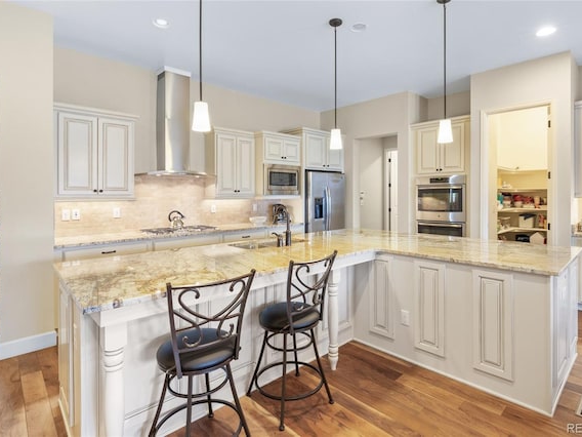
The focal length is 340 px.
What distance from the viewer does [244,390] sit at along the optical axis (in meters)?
2.27

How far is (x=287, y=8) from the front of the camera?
284cm

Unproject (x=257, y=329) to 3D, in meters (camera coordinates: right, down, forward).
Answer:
(-0.23, 0.76, 2.35)

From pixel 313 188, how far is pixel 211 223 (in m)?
1.64

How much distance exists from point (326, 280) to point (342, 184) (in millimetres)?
3869

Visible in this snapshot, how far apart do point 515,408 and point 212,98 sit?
4.69 meters

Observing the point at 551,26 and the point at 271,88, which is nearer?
the point at 551,26

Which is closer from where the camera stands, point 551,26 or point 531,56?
point 551,26

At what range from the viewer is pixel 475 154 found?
415cm

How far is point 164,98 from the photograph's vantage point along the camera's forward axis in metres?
4.17

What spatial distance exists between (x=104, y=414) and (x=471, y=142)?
4.46m

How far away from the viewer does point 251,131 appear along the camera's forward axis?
16.9 ft

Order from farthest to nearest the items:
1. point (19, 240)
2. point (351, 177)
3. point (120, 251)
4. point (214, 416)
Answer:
point (351, 177), point (120, 251), point (19, 240), point (214, 416)

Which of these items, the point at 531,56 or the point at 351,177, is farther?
the point at 351,177

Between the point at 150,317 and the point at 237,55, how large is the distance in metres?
3.05

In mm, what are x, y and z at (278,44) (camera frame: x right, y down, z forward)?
(-128, -1786, 3509)

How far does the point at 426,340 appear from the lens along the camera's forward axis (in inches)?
99.8

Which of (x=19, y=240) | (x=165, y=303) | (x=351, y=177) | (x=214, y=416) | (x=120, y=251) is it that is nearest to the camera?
(x=165, y=303)

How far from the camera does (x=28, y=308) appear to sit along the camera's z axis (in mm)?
3006

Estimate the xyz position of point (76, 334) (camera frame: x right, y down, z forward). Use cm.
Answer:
(-102, 55, 167)

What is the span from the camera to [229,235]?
14.3 feet

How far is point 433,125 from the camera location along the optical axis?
4695 millimetres

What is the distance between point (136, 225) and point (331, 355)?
2902mm
